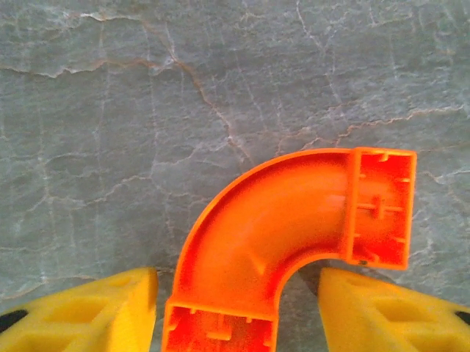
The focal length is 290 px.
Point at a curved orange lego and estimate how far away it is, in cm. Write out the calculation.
Position in the image: (305, 207)
Edges: (183, 249), (407, 249)
Apparent size = 407 − 183 = 224 px
Physical size ≈ 6.2 cm
Distance = focal length × physical size / apparent size = 290 × 6.2 / 224 = 8.0 cm
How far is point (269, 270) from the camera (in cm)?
8.4
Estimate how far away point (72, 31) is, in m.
0.11
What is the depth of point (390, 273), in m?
0.09
